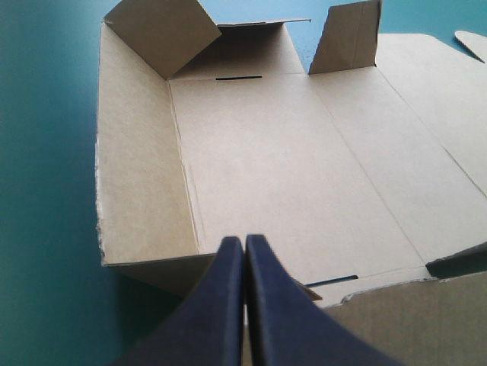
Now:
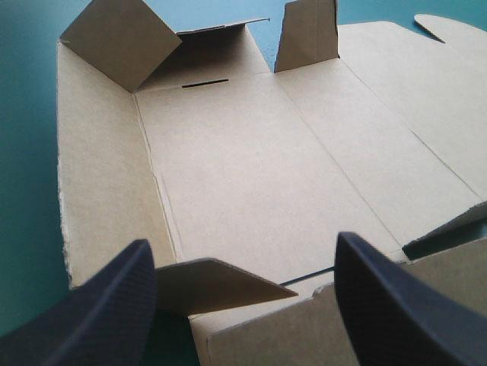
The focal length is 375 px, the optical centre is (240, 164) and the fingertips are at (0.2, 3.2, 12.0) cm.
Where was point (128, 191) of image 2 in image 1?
[158, 176]
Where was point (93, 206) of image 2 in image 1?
[126, 187]
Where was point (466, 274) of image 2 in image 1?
out of view
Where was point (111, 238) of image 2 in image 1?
[141, 220]
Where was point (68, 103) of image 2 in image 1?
[109, 83]
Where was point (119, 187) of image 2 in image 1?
[151, 171]
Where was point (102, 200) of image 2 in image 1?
[134, 182]
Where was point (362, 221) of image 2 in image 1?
[387, 233]
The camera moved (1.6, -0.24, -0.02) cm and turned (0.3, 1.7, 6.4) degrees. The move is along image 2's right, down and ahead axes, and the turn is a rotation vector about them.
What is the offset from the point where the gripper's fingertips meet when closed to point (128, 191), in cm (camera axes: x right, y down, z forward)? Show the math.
Same point in image 1: (158, 176)
Lens distortion: small
With the camera's turn undone = (158, 176) rotated by (-0.3, -1.7, -6.4) degrees = (148, 188)
Shift in x = 148 - 128 = 20 px
Pixels from centre = 148 - 240 = -92 px
Depth = (focal length × move right - pixels from centre × move ahead) / shift = (375 × 1.6 - (-92) × (-0.02)) / 20 = (600 - 1.84) / 20 = 598.16 / 20 = 29.9 cm
Right of the camera = (x - centre x) × depth / focal length = (128 - 240) × 29.9 / 375 = -8.9 cm
Down from the camera = (y - centre y) × depth / focal length = (191 - 164) × 29.9 / 375 = 2.2 cm
From the fingertips = (right, down, depth) - fingertips = (-8.9, 2.2, 29.9) - (0.2, 3.2, 12.0) = (-9.1, -1.0, 17.9) cm
Between the fingers? no
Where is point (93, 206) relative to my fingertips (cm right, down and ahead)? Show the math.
Same point in image 1: (126, 187)
Lens distortion: small
With the camera's turn undone = (126, 187) rotated by (-0.3, -1.7, -6.4) degrees = (117, 203)
Shift in x = 117 - 93 = 24 px
Pixels from centre = 117 - 240 = -123 px
Depth = (focal length × move right - pixels from centre × move ahead) / shift = (375 × 1.6 - (-123) × (-0.02)) / 24 = (600 - 2.46) / 24 = 597.54 / 24 = 24.9 cm
Right of the camera ≈ -9.6 cm
Down from the camera ≈ 2.8 cm
From the fingertips = (right, down, depth) - fingertips = (-9.6, 2.8, 24.9) - (0.2, 3.2, 12.0) = (-9.8, -0.4, 12.9) cm
Between the fingers? no
